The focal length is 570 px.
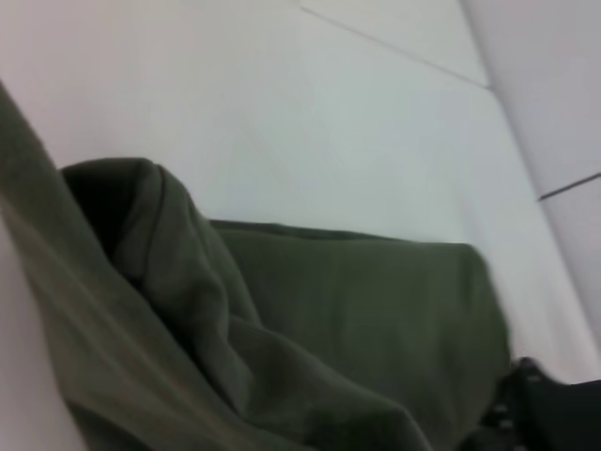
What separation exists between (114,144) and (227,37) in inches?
5.79

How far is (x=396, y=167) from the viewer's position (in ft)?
1.71

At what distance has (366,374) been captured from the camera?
37.0cm

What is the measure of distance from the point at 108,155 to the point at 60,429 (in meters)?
0.13

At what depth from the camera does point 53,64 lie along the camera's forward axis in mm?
283

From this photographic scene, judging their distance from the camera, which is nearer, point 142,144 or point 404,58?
point 142,144

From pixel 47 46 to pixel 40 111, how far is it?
3.9 centimetres

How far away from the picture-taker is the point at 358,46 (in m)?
0.55

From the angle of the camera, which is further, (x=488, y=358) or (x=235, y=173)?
(x=488, y=358)

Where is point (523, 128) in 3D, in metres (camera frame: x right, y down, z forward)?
(0.330, -0.145, 0.832)

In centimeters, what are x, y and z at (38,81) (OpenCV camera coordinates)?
(-12.1, -7.0, 27.3)

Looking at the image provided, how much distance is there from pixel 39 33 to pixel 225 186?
0.12 meters

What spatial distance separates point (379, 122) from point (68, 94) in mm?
313

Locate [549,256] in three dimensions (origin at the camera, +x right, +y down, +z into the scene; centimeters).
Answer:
(33.6, 3.6, 76.0)

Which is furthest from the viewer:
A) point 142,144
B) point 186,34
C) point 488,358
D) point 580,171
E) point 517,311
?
point 580,171

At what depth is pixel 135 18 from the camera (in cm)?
33.8

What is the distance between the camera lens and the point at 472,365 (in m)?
0.48

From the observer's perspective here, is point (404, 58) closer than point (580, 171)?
Yes

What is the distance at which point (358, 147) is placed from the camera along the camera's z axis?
0.48 m

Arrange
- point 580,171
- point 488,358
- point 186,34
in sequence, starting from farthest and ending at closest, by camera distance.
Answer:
point 580,171
point 488,358
point 186,34

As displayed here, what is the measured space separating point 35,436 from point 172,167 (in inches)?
6.04

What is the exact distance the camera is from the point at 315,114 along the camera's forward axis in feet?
1.48

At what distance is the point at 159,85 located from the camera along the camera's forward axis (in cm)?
33.2
